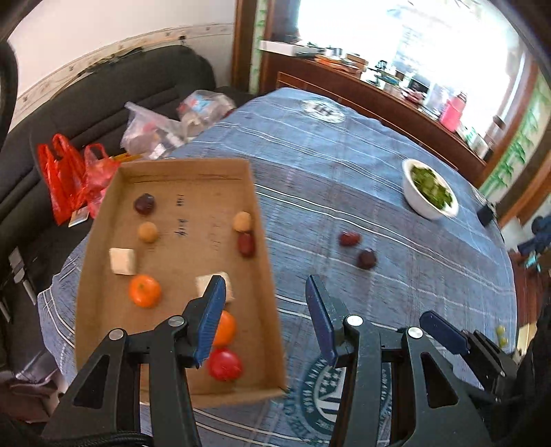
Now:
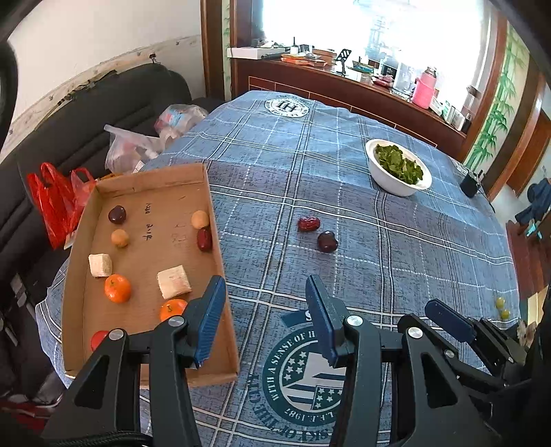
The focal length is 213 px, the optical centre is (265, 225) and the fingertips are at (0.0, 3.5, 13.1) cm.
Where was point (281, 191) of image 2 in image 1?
[323, 200]
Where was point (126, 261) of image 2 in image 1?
[154, 259]
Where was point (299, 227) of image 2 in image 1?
[342, 241]
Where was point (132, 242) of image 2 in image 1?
[162, 237]
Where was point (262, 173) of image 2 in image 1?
[303, 178]
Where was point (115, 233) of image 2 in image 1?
[143, 226]
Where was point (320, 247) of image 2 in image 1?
[360, 263]
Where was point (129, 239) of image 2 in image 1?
[158, 233]
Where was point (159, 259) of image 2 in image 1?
[193, 260]
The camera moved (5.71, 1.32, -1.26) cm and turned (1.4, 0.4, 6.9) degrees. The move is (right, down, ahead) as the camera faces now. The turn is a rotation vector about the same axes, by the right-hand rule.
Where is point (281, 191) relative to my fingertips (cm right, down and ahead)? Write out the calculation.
Match in image 1: (323, 200)
Lens distortion: small
Corrected for the turn = (323, 200) rotated by (-1.4, -0.4, -6.9) degrees = (318, 199)
Disparity in x = 318 - 281 = 37 px
Pixels from centre = 318 - 265 = 53 px
Depth = (focal length * move right - pixels from centre * move ahead) / disparity = (213 * 5.71 - 53 * (-1.26)) / 37 = (1216.23 - (-66.78)) / 37 = 1283.01 / 37 = 34.7 cm
Right of the camera ~ 2.8 cm
Down from the camera ~ -5.7 cm
From the fingertips = (right, down, depth) - fingertips = (2.8, -5.7, 34.7) - (0.0, 3.5, 13.1) = (2.8, -9.2, 21.6) cm
Would closing now pinch that exact spot? no
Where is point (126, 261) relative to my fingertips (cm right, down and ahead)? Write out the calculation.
Match in image 1: (154, 259)
Lens distortion: too large to triangulate
Depth by eye ~ 23.7 cm
Right of the camera ~ -18.4 cm
Down from the camera ~ 4.8 cm
From the fingertips = (right, down, depth) - fingertips = (-18.4, 4.8, 23.7) - (0.0, 3.5, 13.1) = (-18.4, 1.3, 10.6) cm
Would closing now pinch that exact spot? no
